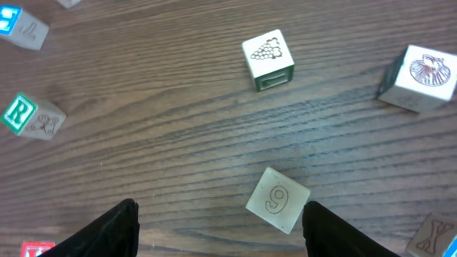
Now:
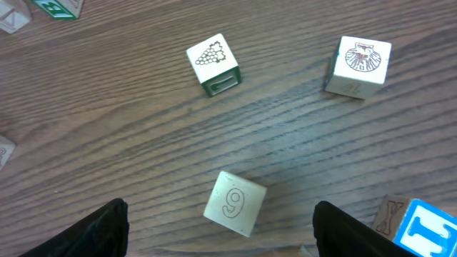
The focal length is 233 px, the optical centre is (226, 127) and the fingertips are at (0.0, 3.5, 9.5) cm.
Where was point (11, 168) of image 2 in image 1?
[62, 136]
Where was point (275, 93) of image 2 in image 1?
[324, 95]
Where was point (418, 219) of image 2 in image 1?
out of view
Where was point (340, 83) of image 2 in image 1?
[399, 94]
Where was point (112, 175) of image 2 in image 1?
[154, 155]
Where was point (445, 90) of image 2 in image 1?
out of view
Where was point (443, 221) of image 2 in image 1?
out of view
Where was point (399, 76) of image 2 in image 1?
out of view
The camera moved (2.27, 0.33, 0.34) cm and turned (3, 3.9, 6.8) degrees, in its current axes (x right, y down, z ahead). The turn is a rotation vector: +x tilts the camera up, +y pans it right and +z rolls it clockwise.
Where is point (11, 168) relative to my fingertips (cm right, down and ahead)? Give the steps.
In image 1: (62, 136)
Lens distortion: small
Corrected for the turn = (62, 136) rotated by (-3, -3.9, -6.8) degrees = (39, 171)
Parallax in x = 39 − 11 = 28 px
Pixels from centre = 39 − 226 = -187 px
Depth = (focal length × move right − pixels from centre × move ahead) / parallax = (233 × 2.27 − (-187) × 0.34) / 28 = (528.91 − (-63.58)) / 28 = 592.49 / 28 = 21.2 cm
Right of the camera ≈ -19.8 cm
Down from the camera ≈ 3.7 cm
From the fingertips = (right, down, depth) − fingertips = (-19.8, 3.7, 21.2) − (0.0, 3.5, 9.5) = (-19.8, 0.2, 11.7) cm
Between the fingers? no
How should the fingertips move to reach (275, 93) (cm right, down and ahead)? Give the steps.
In image 1: (324, 95)
Lens distortion: small
Corrected for the turn = (324, 95) rotated by (-3, -3.9, -6.8) degrees = (302, 98)
Parallax in x = 302 − 275 = 27 px
Pixels from centre = 302 − 226 = 76 px
Depth = (focal length × move right − pixels from centre × move ahead) / parallax = (233 × 2.27 − 76 × 0.34) / 27 = (528.91 − 25.84) / 27 = 503.07 / 27 = 18.6 cm
Right of the camera = (x − centre x) × depth / focal length = (275 − 226) × 18.6 / 233 = 3.9 cm
Down from the camera = (y − centre y) × depth / focal length = (93 − 127) × 18.6 / 233 = -2.7 cm
From the fingertips = (right, down, depth) − fingertips = (3.9, -2.7, 18.6) − (0.0, 3.5, 9.5) = (3.9, -6.2, 9.1) cm
Between the fingers? no
